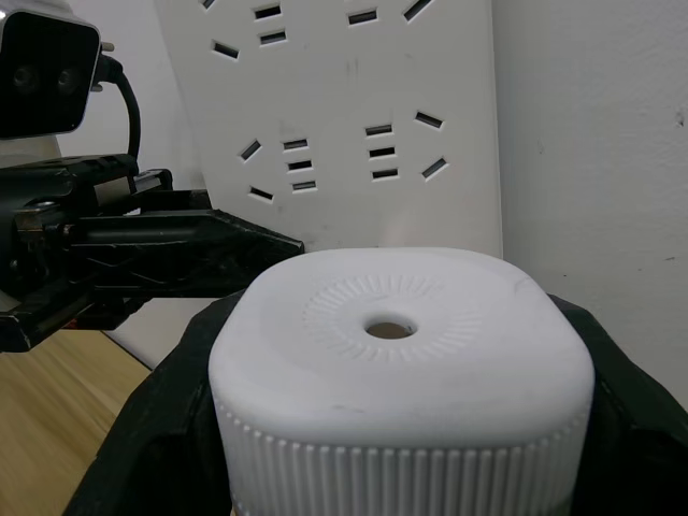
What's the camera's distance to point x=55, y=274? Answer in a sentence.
Relative to the camera, point x=55, y=274 sits at a depth of 0.124m.
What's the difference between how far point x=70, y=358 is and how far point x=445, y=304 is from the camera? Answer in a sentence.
The distance from the camera to point x=70, y=358 exceeds that to point x=445, y=304 by 0.402m.
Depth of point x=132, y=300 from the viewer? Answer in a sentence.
The camera's distance to point x=132, y=300 comes out to 0.134m.
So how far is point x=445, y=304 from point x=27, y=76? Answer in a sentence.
The straight-line distance between point x=445, y=304 and point x=27, y=76 is 0.135m.
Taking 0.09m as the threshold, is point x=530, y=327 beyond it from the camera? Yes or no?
No.
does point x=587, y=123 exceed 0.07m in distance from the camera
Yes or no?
Yes.
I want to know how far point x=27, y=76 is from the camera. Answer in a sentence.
The range from the camera to point x=27, y=76 is 0.122m.
